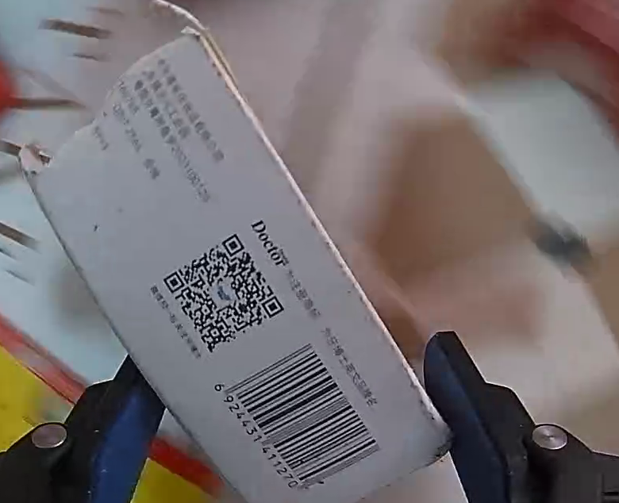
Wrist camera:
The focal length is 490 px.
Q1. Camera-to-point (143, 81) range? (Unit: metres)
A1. Looks like 0.083 m.

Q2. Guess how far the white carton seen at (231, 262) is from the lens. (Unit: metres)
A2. 0.088 m.

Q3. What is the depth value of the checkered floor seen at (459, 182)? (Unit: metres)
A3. 0.153 m, roughly.

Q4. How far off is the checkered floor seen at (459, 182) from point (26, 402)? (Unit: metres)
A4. It's about 0.174 m.

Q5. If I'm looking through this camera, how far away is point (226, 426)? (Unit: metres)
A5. It's 0.094 m away.

